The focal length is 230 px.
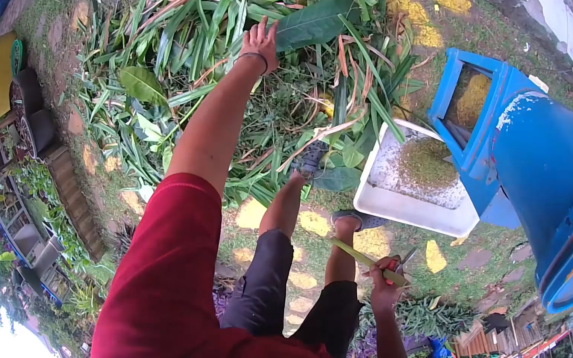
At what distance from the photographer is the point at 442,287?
1.313m

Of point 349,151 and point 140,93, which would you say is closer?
point 140,93

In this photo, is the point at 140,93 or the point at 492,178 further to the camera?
the point at 140,93

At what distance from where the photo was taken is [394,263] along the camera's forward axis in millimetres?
414

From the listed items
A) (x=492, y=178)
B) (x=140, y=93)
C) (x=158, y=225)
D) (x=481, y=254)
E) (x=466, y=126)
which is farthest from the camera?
(x=481, y=254)

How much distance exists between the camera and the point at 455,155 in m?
0.509

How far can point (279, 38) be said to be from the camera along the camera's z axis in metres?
0.545

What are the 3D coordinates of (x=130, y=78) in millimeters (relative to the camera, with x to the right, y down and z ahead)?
(-539, -357, 609)

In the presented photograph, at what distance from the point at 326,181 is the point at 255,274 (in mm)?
612

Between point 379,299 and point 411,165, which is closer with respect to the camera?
point 379,299

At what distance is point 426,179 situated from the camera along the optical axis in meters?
0.897

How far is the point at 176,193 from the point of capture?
20.3 cm

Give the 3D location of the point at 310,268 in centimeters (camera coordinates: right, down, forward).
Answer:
(15.6, 60.3, 146.6)

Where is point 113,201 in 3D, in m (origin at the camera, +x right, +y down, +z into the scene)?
(-1.403, 0.155, 1.471)

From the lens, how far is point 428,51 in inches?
24.79

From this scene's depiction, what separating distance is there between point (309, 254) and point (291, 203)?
721 mm

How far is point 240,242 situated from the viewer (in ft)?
4.706

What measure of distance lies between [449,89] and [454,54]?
0.438 feet

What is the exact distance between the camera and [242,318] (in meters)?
0.468

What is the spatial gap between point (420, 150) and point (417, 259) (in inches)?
30.90

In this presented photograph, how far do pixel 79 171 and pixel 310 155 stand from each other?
6.607 feet

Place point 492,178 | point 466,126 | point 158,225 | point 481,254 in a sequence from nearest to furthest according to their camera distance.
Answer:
1. point 158,225
2. point 492,178
3. point 466,126
4. point 481,254

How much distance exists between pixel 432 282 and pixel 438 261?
24.6 centimetres
